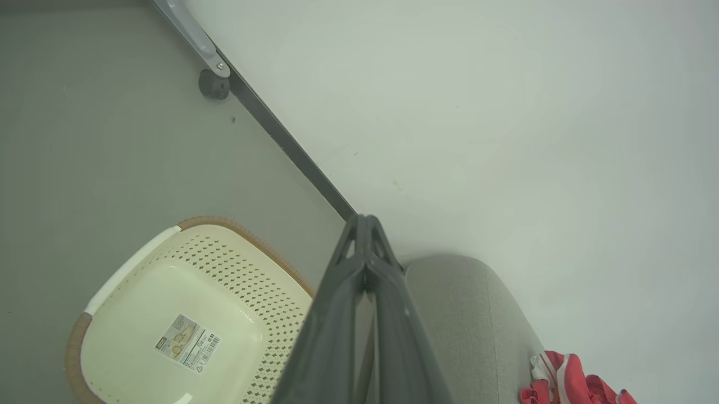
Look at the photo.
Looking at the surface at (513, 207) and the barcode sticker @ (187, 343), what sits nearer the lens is the barcode sticker @ (187, 343).
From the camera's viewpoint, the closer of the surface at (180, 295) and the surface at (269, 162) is the surface at (180, 295).
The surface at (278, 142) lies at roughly 69.6 centimetres from the camera.
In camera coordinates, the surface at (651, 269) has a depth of 66.7 centimetres.
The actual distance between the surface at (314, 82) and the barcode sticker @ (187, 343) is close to 54.2 centimetres.
